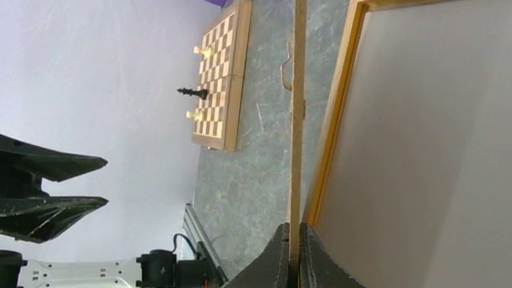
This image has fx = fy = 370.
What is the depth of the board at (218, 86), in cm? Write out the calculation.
Actual span ≈ 28.6 cm
Edge pixels: (212, 148), (228, 7)
Span in pixels = √((228 - 212)² + (148 - 7)²) = 142 px
Distance = focal length · actual span / span in pixels = 370 · 28.6 / 142 = 74.5 cm
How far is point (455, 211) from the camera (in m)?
0.270
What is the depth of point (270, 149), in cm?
56.7
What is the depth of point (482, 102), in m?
0.256
